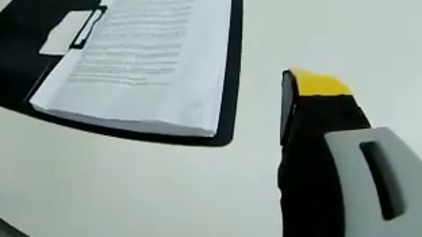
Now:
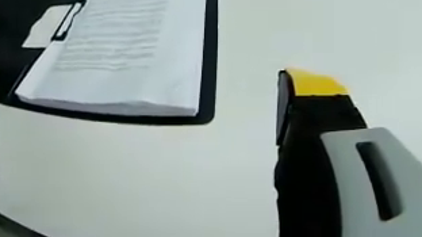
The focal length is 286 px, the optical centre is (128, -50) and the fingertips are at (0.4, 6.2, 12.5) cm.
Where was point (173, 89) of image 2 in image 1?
[192, 108]
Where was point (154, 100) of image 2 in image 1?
[172, 120]
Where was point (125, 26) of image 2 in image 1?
[145, 38]
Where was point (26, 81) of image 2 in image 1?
[41, 90]
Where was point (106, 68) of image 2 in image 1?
[124, 82]
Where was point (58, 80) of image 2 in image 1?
[75, 92]
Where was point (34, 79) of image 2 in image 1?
[50, 88]
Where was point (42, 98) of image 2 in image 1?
[57, 109]
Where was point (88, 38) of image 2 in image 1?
[107, 49]
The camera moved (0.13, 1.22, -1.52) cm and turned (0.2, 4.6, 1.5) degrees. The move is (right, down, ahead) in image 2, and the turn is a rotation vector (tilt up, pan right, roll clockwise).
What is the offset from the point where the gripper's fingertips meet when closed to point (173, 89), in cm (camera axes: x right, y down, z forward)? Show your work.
In image 1: (192, 108)
Lens distortion: too large to triangulate
Depth by eye ≈ 25.1 cm
Right of the camera ≈ 4.3 cm
Down from the camera ≈ 13.4 cm
From the fingertips = (right, down, depth) − fingertips = (4.3, 13.4, 25.1) − (0.4, 6.2, 12.5) = (3.9, 7.2, 12.6) cm
If I closed now, would that point be between the fingertips? no
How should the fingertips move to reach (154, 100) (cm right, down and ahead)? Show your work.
In image 1: (172, 120)
Lens distortion: too large to triangulate
Depth by eye ≈ 24.4 cm
Right of the camera ≈ 2.5 cm
Down from the camera ≈ 14.3 cm
From the fingertips = (right, down, depth) − fingertips = (2.5, 14.3, 24.4) − (0.4, 6.2, 12.5) = (2.1, 8.1, 11.9) cm
If I closed now, would that point be between the fingertips? no
